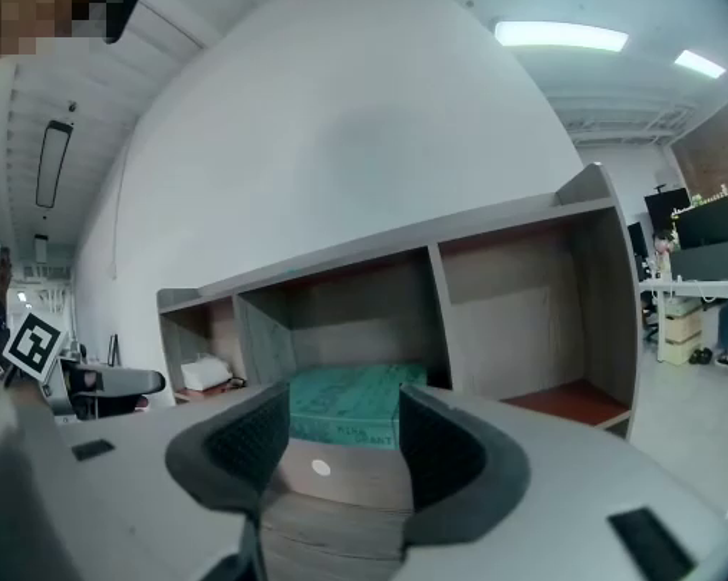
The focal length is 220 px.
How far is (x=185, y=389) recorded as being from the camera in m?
0.410

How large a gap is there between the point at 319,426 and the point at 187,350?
1.549 ft

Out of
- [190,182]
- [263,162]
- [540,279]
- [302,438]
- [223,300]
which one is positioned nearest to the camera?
[302,438]

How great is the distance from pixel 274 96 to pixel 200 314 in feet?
2.159

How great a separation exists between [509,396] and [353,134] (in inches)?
22.94

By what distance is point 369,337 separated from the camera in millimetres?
394

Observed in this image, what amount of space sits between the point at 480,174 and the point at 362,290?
0.298 metres

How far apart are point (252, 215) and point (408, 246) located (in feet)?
1.328

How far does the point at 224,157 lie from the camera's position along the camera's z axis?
0.495 metres

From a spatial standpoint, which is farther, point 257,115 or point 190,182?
point 190,182

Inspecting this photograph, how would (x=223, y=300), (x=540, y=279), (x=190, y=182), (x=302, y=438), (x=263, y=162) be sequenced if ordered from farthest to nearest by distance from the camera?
(x=190, y=182) → (x=263, y=162) → (x=223, y=300) → (x=540, y=279) → (x=302, y=438)

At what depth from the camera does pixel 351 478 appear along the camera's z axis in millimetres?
406

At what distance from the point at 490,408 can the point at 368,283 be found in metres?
0.325

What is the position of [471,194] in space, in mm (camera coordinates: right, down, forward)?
(188, -163, 337)

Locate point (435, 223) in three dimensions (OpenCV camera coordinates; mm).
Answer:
(123, -114, 353)

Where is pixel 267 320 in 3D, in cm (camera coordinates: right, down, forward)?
(-17.9, 5.8, 37.8)

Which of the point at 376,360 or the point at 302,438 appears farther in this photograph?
the point at 376,360

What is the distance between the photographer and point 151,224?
0.628 metres

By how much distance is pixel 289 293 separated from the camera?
17.27 inches

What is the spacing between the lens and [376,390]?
10.79 inches

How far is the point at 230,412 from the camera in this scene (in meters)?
0.070

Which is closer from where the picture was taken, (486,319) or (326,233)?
(486,319)

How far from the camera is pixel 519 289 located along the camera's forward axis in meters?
0.322
